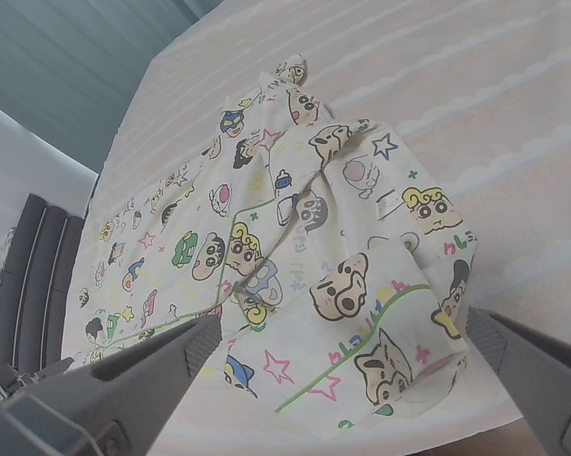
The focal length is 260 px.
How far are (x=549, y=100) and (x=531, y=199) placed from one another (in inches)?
3.97

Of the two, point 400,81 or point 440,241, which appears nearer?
point 440,241

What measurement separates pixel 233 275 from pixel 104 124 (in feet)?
6.982

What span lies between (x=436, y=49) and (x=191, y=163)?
370 mm

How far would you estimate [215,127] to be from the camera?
16.67 inches

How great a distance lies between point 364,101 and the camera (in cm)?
25.7

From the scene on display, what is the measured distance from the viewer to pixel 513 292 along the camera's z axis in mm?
130

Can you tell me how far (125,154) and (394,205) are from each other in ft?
2.526

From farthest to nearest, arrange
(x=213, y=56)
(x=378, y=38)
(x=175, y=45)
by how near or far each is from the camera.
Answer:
(x=175, y=45) > (x=213, y=56) > (x=378, y=38)

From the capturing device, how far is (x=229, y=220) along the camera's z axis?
0.984 ft

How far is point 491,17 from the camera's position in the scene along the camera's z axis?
0.616 ft

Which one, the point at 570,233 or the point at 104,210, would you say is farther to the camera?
the point at 104,210

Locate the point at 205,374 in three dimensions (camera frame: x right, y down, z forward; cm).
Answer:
(-7.9, 14.0, 24.0)

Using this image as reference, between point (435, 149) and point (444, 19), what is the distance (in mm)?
212

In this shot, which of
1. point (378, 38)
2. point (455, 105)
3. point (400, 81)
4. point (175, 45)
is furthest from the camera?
point (175, 45)

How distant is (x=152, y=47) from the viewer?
1304 mm

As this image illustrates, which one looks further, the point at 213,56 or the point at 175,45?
the point at 175,45

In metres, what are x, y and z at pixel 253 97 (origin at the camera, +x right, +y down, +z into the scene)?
(-0.053, -0.189, 0.363)

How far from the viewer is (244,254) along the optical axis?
0.831ft

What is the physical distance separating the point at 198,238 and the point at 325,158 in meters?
0.187

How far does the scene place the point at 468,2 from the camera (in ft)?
0.696

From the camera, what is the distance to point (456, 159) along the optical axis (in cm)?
18.0

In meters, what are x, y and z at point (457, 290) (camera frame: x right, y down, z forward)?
(0.109, 0.044, 0.148)
